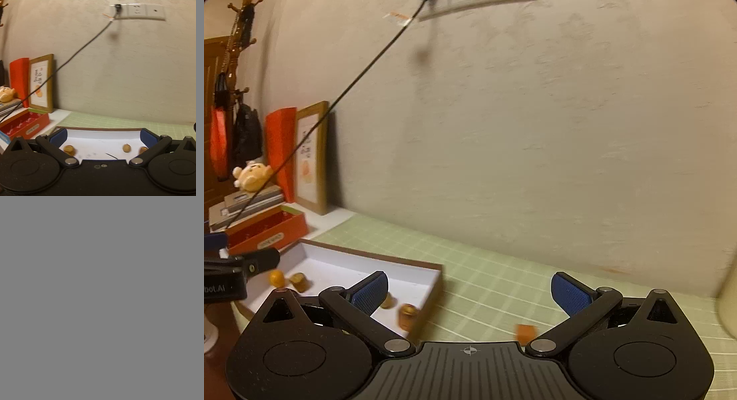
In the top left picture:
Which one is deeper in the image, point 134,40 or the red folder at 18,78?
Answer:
the red folder at 18,78
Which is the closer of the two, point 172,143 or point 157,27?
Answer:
point 172,143
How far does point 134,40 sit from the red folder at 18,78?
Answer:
approximately 78.9 centimeters
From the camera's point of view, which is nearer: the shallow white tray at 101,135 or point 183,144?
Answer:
point 183,144
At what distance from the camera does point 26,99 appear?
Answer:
approximately 70.5 centimeters
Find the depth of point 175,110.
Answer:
approximately 44.4 centimeters
